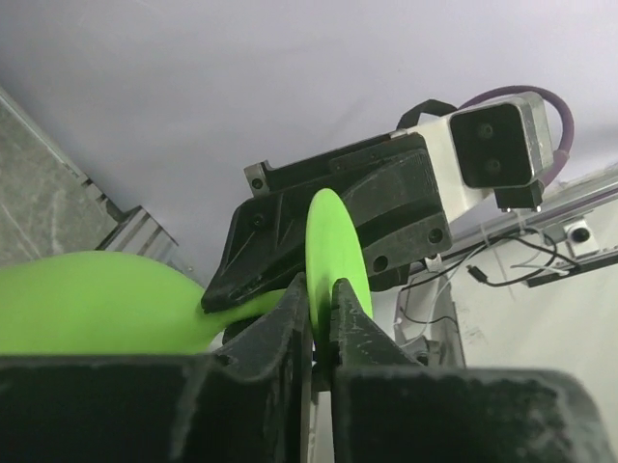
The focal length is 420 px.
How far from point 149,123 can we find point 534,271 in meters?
0.591

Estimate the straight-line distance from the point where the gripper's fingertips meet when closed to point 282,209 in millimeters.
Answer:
61

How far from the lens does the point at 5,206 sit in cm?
51.7

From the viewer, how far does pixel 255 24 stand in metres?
0.541

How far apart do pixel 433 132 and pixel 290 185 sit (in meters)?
0.082

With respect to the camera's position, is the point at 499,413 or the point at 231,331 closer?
the point at 499,413

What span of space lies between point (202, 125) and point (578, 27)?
0.523 meters

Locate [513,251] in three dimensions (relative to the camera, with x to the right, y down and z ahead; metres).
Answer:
(0.315, 0.030, 0.616)

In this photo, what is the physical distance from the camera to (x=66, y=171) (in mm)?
616

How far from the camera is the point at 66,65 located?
0.592m

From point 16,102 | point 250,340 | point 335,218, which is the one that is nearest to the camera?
point 250,340

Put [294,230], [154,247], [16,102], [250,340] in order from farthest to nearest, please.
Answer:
[154,247] > [16,102] > [294,230] > [250,340]

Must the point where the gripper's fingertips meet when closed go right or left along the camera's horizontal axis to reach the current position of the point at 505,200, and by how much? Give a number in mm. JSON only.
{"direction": "right", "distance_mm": 99}

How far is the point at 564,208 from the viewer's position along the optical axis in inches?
23.44

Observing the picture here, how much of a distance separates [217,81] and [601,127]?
0.547m

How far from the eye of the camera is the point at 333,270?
13.5cm

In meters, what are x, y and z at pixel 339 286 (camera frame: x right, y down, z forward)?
(0.010, 0.017, 0.128)

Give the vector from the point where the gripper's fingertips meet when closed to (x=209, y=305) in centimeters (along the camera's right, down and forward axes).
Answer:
(-4.2, 0.8, 0.3)

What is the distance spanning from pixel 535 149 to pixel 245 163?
1.641 ft

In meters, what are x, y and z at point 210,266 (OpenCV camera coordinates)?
(-0.173, 0.063, 0.754)

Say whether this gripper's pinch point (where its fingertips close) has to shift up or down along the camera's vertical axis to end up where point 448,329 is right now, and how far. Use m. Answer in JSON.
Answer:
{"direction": "down", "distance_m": 0.155}

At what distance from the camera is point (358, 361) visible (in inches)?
2.99

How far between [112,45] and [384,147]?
514 millimetres

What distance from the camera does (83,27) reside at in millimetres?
564

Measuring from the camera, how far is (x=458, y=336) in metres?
0.674

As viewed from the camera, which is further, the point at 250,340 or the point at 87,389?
the point at 250,340
